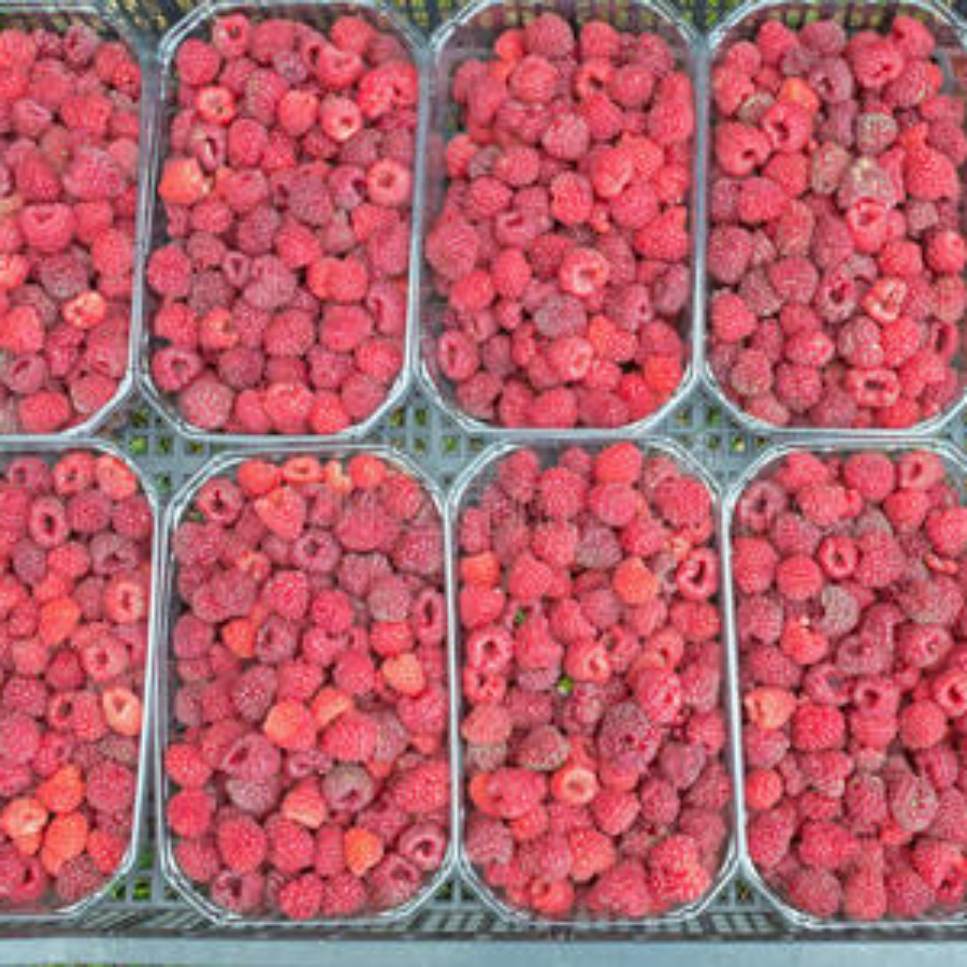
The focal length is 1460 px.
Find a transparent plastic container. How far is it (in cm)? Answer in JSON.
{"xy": [459, 704], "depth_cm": 55.0}
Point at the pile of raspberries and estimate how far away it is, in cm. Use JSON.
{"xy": [594, 684], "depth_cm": 54.2}
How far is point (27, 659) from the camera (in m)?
0.56
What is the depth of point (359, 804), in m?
0.54
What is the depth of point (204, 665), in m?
0.56
